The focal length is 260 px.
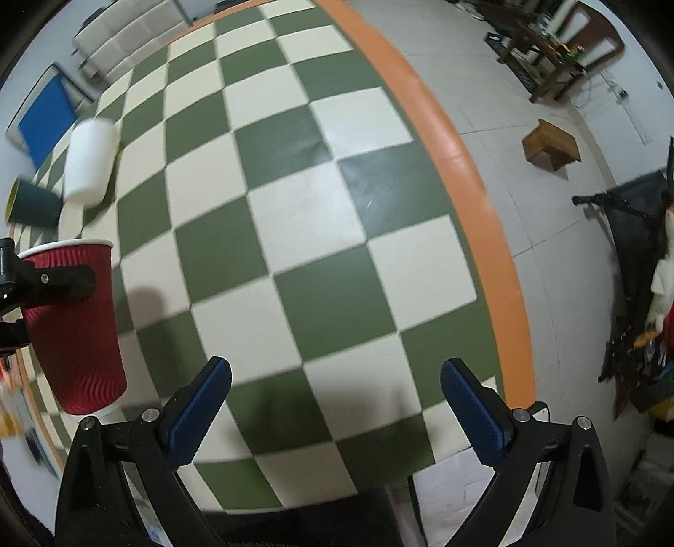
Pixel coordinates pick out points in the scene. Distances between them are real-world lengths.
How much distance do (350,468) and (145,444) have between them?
203 millimetres

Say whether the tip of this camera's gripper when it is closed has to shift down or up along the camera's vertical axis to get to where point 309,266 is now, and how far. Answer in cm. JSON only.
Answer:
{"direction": "up", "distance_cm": 5.2}

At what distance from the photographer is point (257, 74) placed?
0.691 ft

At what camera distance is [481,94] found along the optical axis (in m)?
0.948

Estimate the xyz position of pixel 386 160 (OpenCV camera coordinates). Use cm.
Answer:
(4.5, -11.0, 20.5)

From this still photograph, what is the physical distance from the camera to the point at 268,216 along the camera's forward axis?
8.09 inches

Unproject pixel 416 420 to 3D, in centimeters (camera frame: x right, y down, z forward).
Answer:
(7.1, 11.7, 19.8)

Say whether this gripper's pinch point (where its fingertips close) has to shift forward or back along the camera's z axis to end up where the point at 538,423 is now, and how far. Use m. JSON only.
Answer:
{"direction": "back", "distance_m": 0.072}

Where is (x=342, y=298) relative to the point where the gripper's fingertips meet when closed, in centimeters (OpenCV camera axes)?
(0.5, -2.7, 7.3)

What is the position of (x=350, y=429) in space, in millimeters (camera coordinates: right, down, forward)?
(13, 123, 199)

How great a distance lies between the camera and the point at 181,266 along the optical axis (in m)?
0.206

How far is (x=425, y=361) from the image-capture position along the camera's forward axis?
19.9 cm

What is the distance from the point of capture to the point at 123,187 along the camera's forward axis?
211 millimetres

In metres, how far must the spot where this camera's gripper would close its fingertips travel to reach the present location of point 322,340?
0.074

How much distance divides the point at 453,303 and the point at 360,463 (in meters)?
0.167

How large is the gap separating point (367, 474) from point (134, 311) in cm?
28.0

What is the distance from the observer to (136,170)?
0.211 meters

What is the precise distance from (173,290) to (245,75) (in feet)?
0.818

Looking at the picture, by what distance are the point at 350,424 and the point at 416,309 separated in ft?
0.368

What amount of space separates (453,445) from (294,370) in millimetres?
169

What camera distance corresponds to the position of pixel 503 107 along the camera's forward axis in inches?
37.15

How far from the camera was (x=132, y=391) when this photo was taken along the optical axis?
20.4 cm
